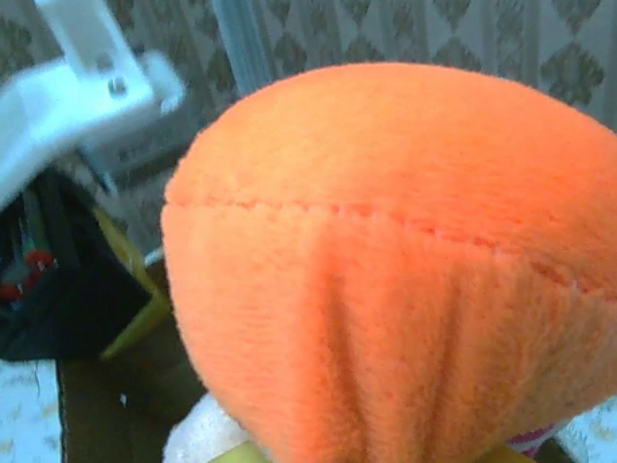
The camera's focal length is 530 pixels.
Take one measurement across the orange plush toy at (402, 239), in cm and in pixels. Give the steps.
Physical span ≈ 5.5 cm
Edges: (294, 76), (530, 431)
Span in the image = √((530 - 294)² + (431 - 76)²) = 426 px
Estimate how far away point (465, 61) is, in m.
0.64
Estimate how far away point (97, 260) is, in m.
0.19
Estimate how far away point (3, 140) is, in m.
0.17
